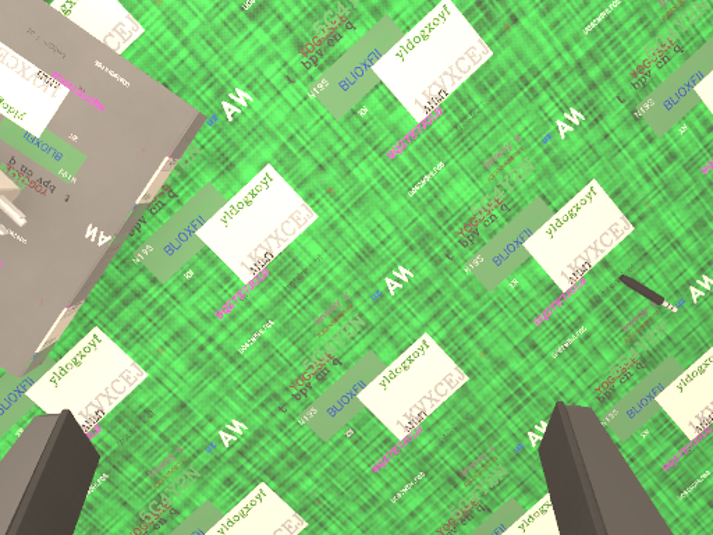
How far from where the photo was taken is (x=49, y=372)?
371mm

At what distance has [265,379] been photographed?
38.5 centimetres

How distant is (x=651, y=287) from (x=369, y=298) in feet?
0.66

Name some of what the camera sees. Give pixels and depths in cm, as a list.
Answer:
- plug (646, 291): 39.3 cm
- book (71, 167): 32.6 cm

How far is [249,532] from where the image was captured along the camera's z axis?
0.40 m

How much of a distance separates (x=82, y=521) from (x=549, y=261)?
1.213ft

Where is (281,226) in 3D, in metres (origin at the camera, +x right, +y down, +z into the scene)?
(-0.049, -0.027, 0.371)

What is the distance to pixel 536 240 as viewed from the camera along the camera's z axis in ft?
1.27

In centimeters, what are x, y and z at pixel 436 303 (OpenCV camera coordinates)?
(5.5, 2.4, 38.8)

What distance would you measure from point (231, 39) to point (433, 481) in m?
0.33

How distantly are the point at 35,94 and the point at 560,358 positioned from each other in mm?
375

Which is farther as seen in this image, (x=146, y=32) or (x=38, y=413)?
(x=38, y=413)

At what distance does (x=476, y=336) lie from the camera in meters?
0.39

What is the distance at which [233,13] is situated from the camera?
1.144 ft

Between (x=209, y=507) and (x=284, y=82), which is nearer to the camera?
(x=284, y=82)

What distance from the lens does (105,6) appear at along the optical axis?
13.45 inches

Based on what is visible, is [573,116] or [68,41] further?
[573,116]

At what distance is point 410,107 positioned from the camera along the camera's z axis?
14.44 inches
